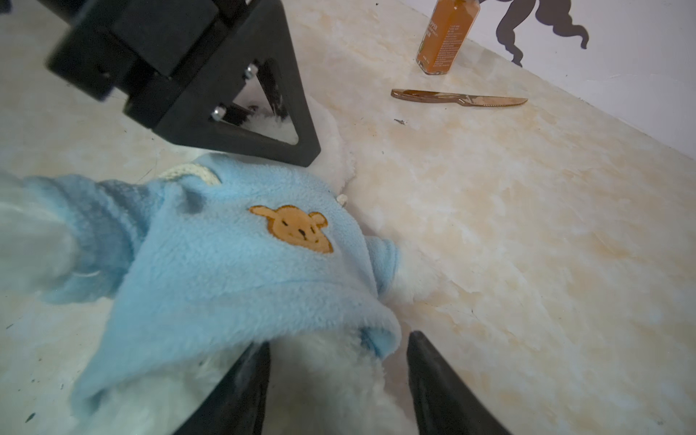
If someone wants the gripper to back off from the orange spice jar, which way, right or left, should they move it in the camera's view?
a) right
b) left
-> b) left
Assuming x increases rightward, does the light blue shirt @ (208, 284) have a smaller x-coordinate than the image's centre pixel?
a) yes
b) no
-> a) yes
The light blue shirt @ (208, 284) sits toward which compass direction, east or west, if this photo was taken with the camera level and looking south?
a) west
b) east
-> b) east
